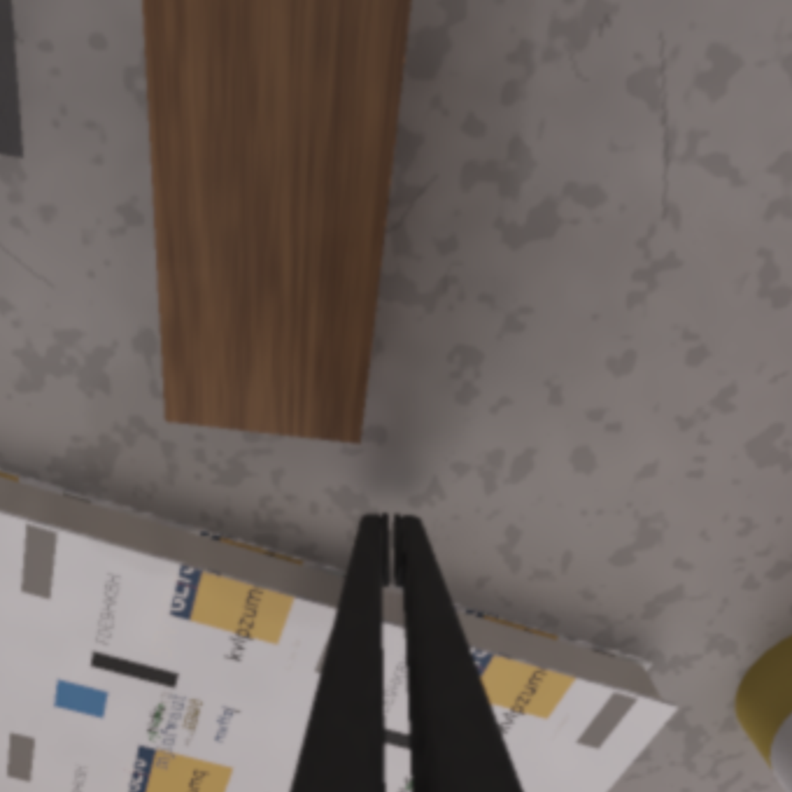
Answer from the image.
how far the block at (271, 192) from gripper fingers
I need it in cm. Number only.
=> 7.4
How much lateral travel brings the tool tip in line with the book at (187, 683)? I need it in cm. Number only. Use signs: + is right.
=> -5.3
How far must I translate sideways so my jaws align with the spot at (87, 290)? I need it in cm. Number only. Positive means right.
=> -6.5
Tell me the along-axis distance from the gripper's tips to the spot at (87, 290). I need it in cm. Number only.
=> 0.8
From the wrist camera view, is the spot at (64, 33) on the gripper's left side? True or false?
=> true
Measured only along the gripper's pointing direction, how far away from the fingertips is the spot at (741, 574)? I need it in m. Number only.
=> 0.006
